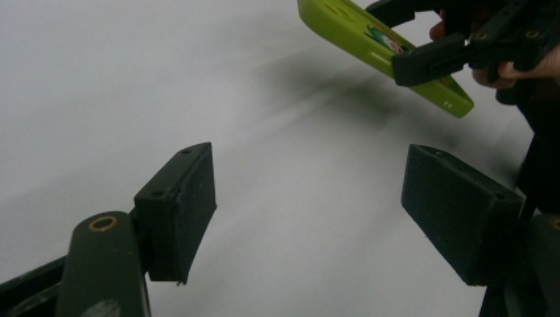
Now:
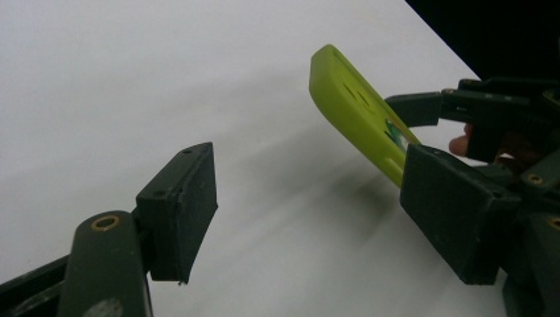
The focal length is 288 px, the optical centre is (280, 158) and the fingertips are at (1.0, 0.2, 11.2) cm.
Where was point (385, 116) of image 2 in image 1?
[366, 22]
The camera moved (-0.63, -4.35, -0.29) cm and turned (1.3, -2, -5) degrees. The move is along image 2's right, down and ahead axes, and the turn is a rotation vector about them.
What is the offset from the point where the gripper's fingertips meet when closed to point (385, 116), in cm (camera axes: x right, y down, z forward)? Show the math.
Match in image 1: (366, 22)
Lens distortion: small
Corrected for the turn = (366, 22) rotated by (-1.3, 2, 5) degrees = (387, 37)
Shift in y = 37 - 116 = -79 px
Pixels from centre = 37 - 158 = -121 px
Depth = (focal length * move down - pixels from centre * move ahead) / shift = (288 * (-4.35) - (-121) * (-0.29)) / (-79) = (-1252.8 - 35.09) / (-79) = -1287.89 / (-79) = 16.3 cm
Right of the camera = (x - centre x) * depth / focal length = (385 - 280) * 16.3 / 288 = 5.9 cm
Down from the camera = (y - centre y) * depth / focal length = (116 - 158) * 16.3 / 288 = -2.4 cm
From the fingertips = (right, down, depth) - fingertips = (5.9, -2.4, 16.3) - (1.0, 0.2, 11.2) = (4.9, -2.6, 5.1) cm
Is that point where the fingertips would close? no
